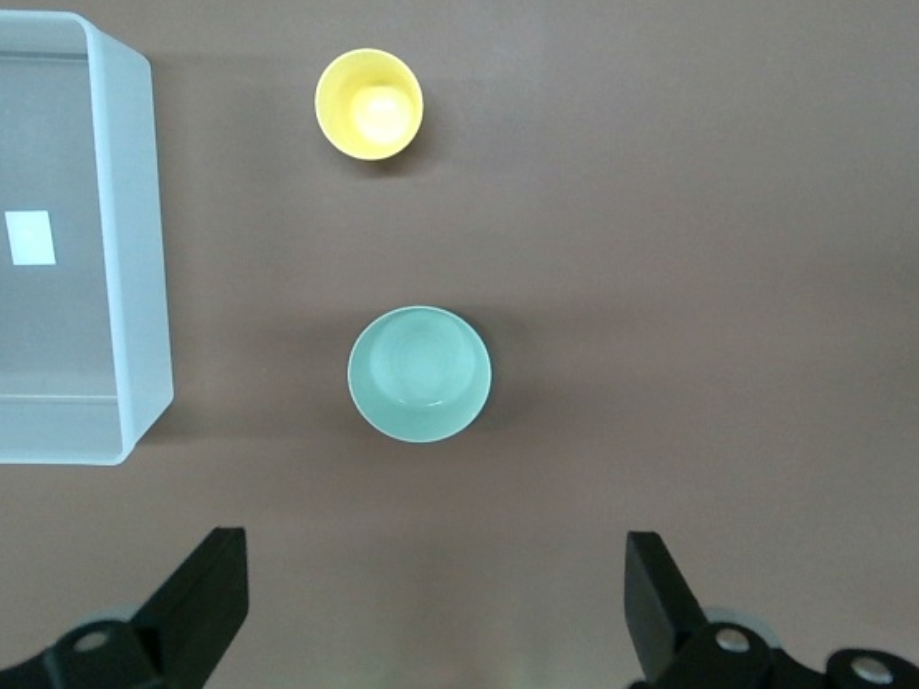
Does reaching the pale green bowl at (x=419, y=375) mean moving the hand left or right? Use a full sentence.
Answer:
Horizontally, the pale green bowl at (x=419, y=375) is offset from the gripper to the left.
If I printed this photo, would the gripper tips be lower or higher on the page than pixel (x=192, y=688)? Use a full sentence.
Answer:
The gripper tips are higher in the photo.
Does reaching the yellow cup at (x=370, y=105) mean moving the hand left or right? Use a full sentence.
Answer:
Horizontally, the yellow cup at (x=370, y=105) is offset from the gripper to the left.
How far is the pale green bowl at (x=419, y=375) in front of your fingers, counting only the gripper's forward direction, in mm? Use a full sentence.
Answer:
Counting only the direction the gripper points, the pale green bowl at (x=419, y=375) is ahead of the jaw tips by 410 mm.
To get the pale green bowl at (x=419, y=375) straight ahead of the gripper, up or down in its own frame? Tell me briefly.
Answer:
Go down.
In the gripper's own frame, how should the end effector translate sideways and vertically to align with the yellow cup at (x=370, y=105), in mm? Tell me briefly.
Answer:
Go 81 mm to the left and 189 mm up.
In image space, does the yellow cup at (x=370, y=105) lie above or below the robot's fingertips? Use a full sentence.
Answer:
In the image, the yellow cup at (x=370, y=105) is above the robot's fingertips.
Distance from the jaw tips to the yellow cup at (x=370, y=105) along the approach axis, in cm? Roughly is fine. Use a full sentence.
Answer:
The along-axis distance from the fingertips to the yellow cup at (x=370, y=105) works out to 38 cm.
